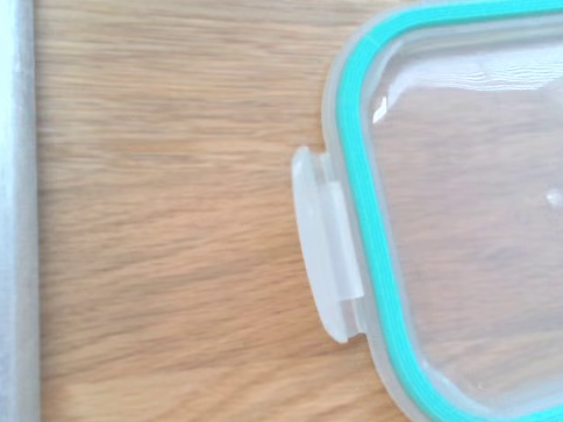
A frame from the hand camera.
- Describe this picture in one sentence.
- A clear plastic food container lid with a turquoise seal and a side clip lies on a light wood-grain surface, with a grey strip along the left edge of the picture.
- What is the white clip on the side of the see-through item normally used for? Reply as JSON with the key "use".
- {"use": "locking the lid onto a container"}
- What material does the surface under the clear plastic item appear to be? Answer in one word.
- Wood
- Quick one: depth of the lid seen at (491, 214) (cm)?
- Approx. 20.7 centimetres.
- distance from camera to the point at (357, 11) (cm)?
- Approx. 20.8 centimetres.
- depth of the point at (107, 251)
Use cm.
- Approx. 17.7 centimetres.
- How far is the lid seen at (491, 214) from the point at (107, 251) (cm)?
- Approx. 11.1 centimetres.
